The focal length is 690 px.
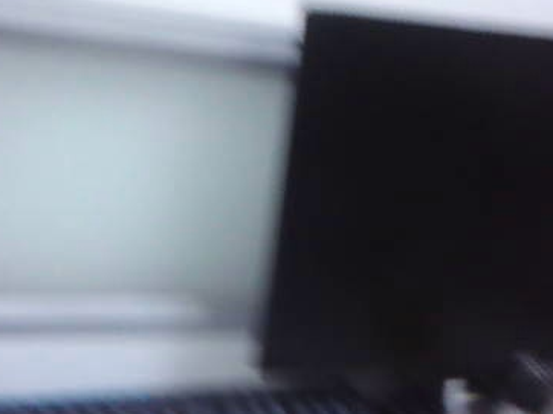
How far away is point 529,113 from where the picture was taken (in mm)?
591

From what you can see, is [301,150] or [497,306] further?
[497,306]

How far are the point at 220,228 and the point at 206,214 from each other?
0.064ft

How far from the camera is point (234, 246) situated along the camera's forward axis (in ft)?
2.215

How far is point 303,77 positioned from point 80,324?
306 millimetres

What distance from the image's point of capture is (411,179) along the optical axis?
584mm

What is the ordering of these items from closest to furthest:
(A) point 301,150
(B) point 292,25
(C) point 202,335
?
1. (A) point 301,150
2. (B) point 292,25
3. (C) point 202,335

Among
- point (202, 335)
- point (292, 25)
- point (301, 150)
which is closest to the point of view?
point (301, 150)

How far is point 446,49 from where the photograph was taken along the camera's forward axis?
554 mm

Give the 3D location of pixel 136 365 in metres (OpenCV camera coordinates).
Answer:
(-0.132, 0.149, 0.664)

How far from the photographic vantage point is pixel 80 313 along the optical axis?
2.081ft

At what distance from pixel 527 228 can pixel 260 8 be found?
0.307 metres

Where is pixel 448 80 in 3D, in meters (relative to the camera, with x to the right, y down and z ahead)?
(0.140, -0.104, 0.564)

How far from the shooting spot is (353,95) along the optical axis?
54.8cm

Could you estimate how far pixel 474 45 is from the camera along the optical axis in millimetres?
558

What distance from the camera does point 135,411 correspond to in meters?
0.621

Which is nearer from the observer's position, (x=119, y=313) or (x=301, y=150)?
(x=301, y=150)

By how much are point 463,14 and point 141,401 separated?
463mm

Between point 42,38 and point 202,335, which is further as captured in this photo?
point 202,335

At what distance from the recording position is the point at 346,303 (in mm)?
608

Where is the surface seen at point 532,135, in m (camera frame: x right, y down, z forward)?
(0.219, -0.062, 0.599)

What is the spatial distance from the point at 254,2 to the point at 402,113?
163 millimetres

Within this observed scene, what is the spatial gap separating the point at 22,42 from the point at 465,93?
0.371m
